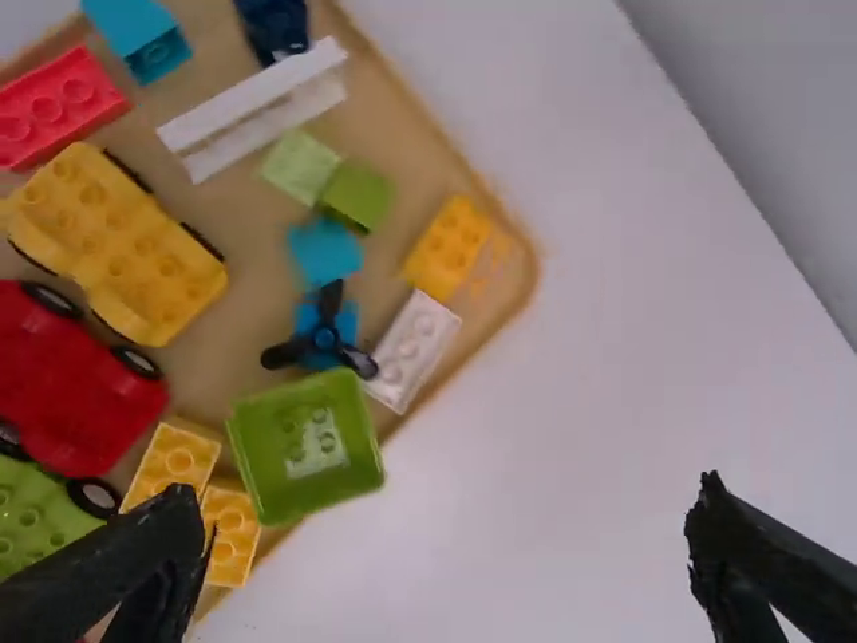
Q: Assuming the gripper stays put, which way should the pale green block at x=301, y=164 be moved to align with it? Answer left or right.
A: Right.
Q: Assuming the fingertips can cover 0.09 m in a straight line, is the blue block at x=326, y=251 too far for them to reach? Yes or no?
A: Yes.
Q: Which way in the image should the gripper move, vertically, to close in on the pale green block at x=301, y=164? Reply with up or down.
A: Up.
